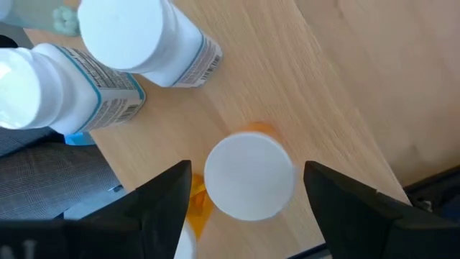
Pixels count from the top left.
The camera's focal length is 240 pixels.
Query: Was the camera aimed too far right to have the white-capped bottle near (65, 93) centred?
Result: yes
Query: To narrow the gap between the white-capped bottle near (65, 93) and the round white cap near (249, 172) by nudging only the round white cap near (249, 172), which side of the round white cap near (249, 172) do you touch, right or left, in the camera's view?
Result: right
